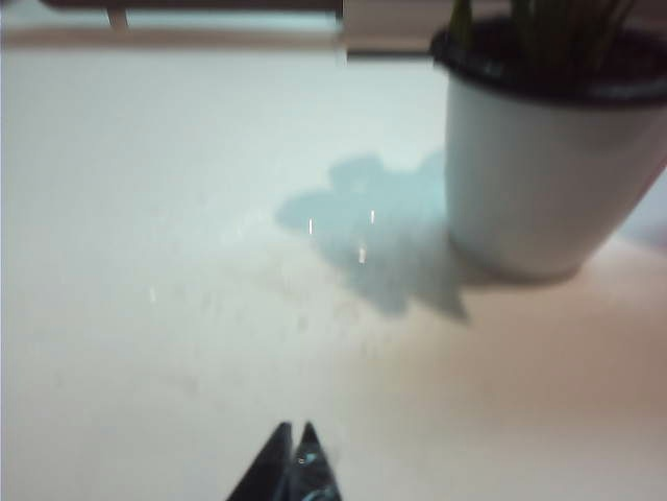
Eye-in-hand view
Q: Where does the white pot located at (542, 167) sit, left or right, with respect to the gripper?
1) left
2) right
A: 2
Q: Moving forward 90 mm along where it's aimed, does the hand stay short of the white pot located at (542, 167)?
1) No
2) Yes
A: 2
